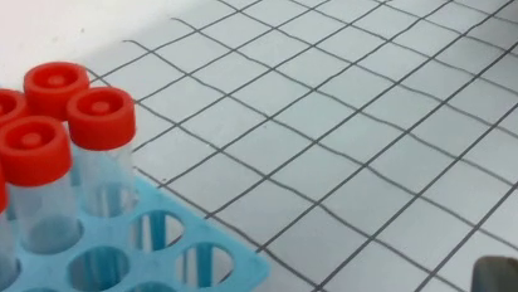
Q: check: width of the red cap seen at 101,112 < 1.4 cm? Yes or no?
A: no
